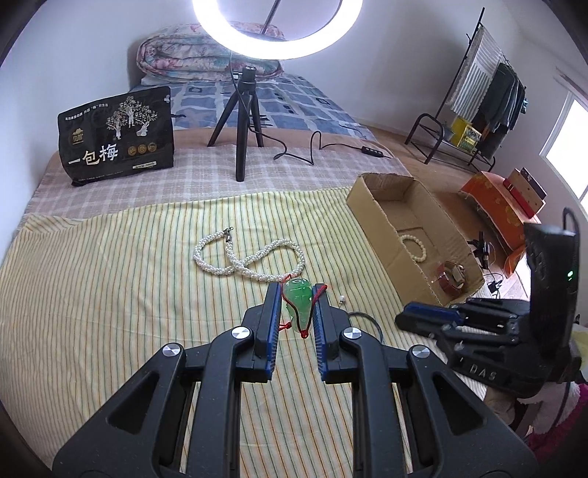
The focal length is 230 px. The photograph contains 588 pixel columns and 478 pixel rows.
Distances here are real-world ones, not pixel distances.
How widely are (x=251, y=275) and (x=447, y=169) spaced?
2.233 m

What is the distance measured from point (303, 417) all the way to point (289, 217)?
0.273 meters

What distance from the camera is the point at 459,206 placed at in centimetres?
131.8

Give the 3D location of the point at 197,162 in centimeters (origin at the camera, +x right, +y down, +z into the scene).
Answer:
(-18.6, -13.3, 38.8)

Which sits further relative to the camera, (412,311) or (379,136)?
(379,136)

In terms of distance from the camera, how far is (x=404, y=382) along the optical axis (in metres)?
0.060

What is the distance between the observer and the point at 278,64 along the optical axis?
88.1 cm

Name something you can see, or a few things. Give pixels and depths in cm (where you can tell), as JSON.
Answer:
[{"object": "green pendant", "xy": [300, 300], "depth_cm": 11.4}, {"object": "long pearl necklace", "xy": [254, 257]}, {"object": "yellow striped cloth", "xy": [110, 294], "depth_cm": 19.3}]

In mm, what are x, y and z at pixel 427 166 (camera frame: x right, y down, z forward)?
(1111, -553, 1608)

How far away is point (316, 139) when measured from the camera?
22.13 inches

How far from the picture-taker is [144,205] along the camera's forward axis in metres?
0.292

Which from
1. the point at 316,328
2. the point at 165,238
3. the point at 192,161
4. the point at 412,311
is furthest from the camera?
the point at 192,161

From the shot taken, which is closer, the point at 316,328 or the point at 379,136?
the point at 316,328

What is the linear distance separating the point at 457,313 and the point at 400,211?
0.306m

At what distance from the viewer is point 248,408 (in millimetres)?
168

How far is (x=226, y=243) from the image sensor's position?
0.929 ft

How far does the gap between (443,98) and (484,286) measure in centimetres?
227.6

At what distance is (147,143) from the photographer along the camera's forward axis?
1.016 ft
